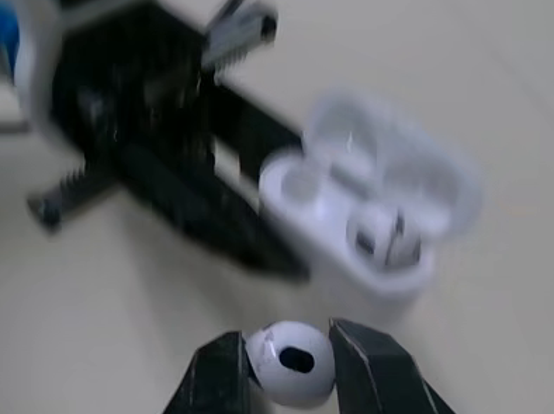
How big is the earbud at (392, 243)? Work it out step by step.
Physical size ≈ 2.1 cm
Edges: (354, 213), (416, 262)
Size in pixels = √((416 - 354)² + (262 - 213)²) = 79 px
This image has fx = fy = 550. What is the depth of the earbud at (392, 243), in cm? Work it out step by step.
Distance from the camera = focal length × physical size / size in pixels = 550 × 2.1 / 79 = 14.6 cm
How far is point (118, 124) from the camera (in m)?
0.181
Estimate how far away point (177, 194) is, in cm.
16.8
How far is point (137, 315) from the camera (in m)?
0.254
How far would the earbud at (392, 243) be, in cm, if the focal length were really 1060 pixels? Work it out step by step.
Distance from the camera = focal length × physical size / size in pixels = 1060 × 2.1 / 79 = 28.2 cm
